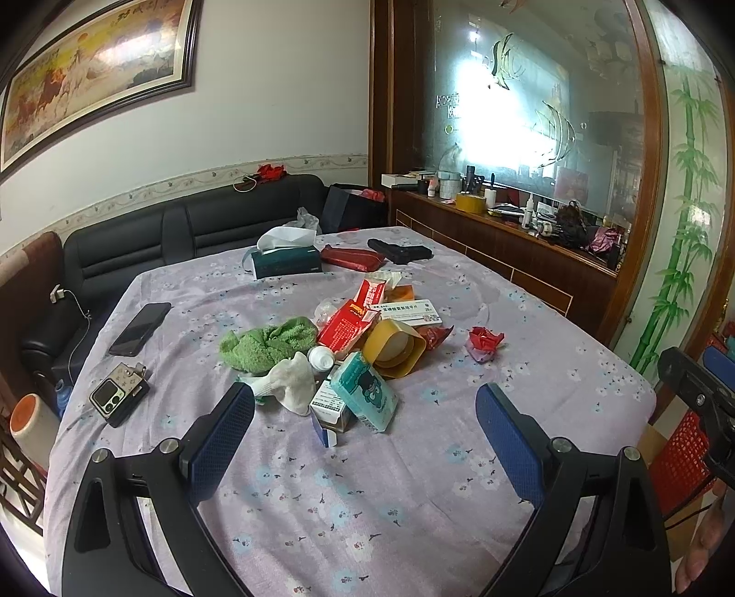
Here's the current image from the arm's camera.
**Question:** What depth does the camera see the spot at pixel x=334, y=482 at, in cm? Roughly is fine. Leave out the unit.
**Answer:** 23

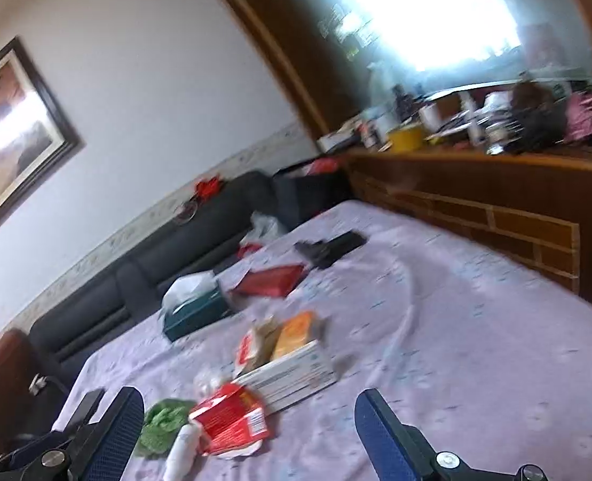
**Question:** What depth does the camera see the spot at pixel x=397, y=467 at, in cm? Roughly is fine. Leave out the unit.
**Answer:** 7

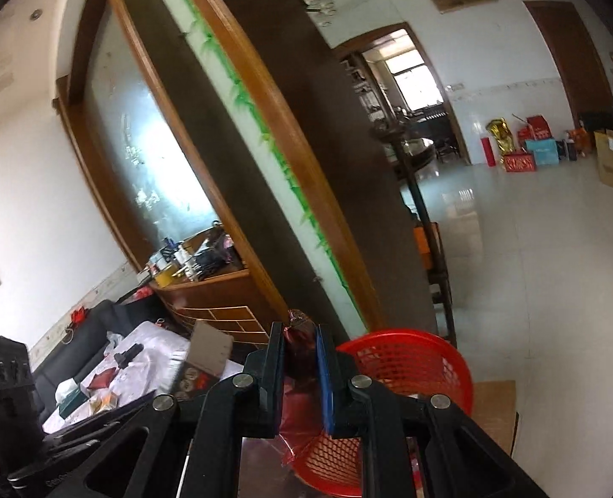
**Question:** What depth does the camera see the spot at pixel x=354, y=55 at, in cm? Roughly is fine. Leave out the unit.
**Answer:** 321

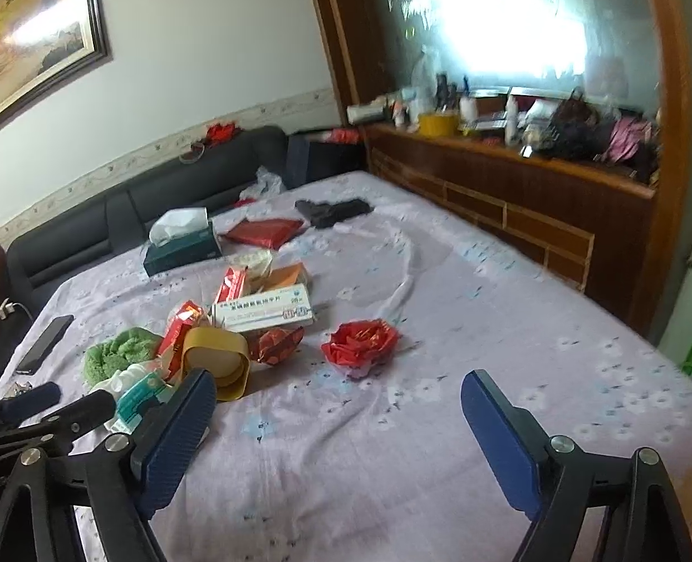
**Question:** What depth does the camera see the spot at pixel x=529, y=436 at, in cm? Roughly is fine. Leave out the unit.
**Answer:** 7

